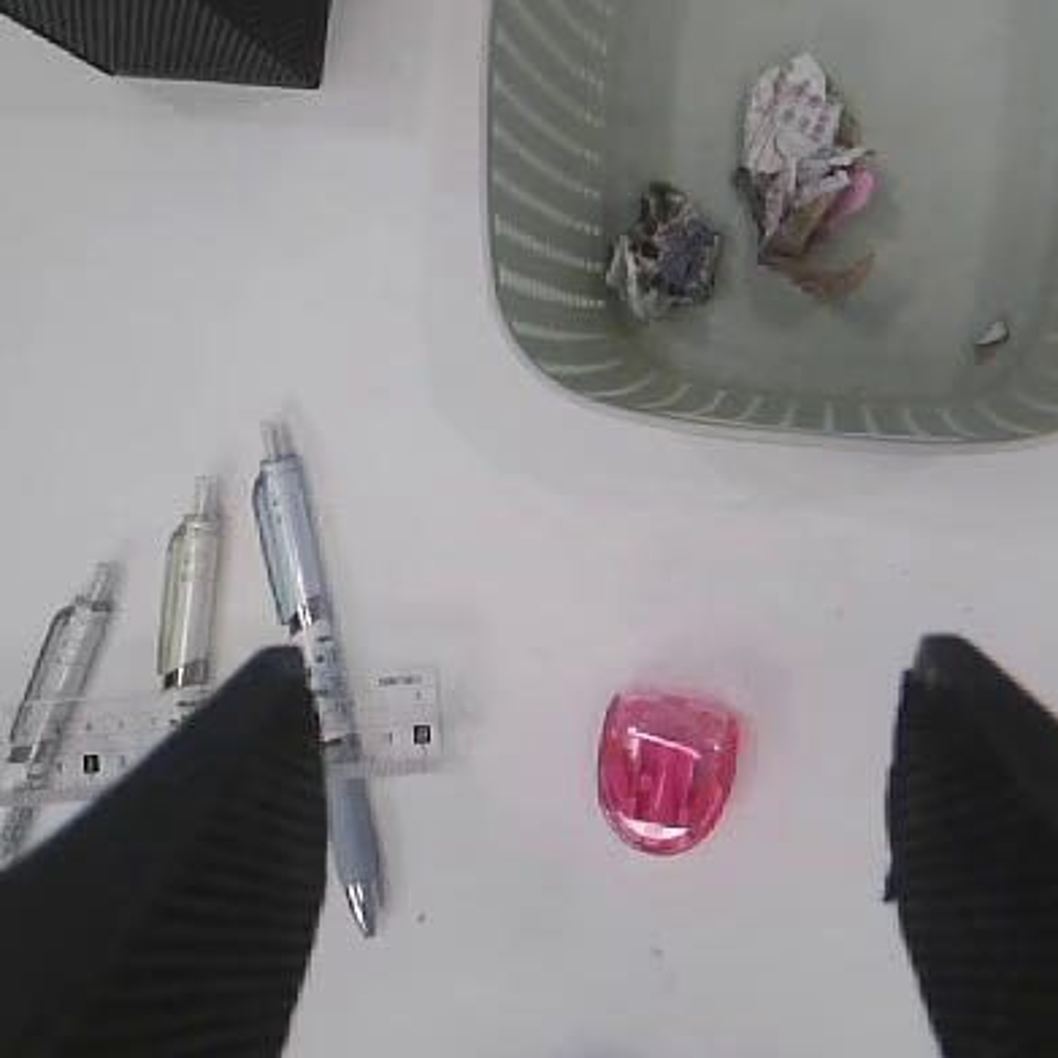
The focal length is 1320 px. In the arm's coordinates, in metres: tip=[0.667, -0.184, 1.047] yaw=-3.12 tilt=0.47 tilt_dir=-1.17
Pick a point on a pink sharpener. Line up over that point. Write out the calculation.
Pink sharpener: pixel (669, 748)
Where the gripper would land: (753, 499)
Error right in the picture ≈ -0.022 m
Error up in the picture ≈ -0.066 m
Picture right, in the arm's axes = (cos(yaw), sin(yaw)) = (cos(-3.12), sin(-3.12)) = (-1.000, -0.022)
Picture up, in the arm's axes = (-sin(yaw), cos(yaw)) = (0.022, -1.000)
Move = error right · picture right + error up · picture up = -0.022 · (-1.000, -0.022) + (-0.066) · (0.022, -1.000) = (0.021, 0.066) m
New position = tip + move = (0.667, -0.184) + (0.021, 0.066) = (0.688, -0.118) m
Length of the move = √(0.021² + 0.066²) = 0.069 m
Lined up before moving (within 0.02 m)? 0.069 ≥ 0.02, so no
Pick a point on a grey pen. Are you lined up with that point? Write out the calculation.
Grey pen: pixel (285, 512)
Where the gripper would land: (753, 499)
Error right in the picture ≈ -0.137 m
Error up in the picture ≈ -0.004 m
Picture right, in the arm's axes = (cos(yaw), sin(yaw)) = (cos(-3.12), sin(-3.12)) = (-1.000, -0.022)
Picture up, in the arm's axes = (-sin(yaw), cos(yaw)) = (0.022, -1.000)
Move = error right · picture right + error up · picture up = -0.137 · (-1.000, -0.022) + (-0.004) · (0.022, -1.000) = (0.137, 0.007) m
New position = tip + move = (0.667, -0.184) + (0.137, 0.007) = (0.804, -0.177) m
Length of the move = √(0.137² + 0.007²) = 0.137 m
Lined up (within 0.02 m)? 0.137 ≥ 0.02, so no
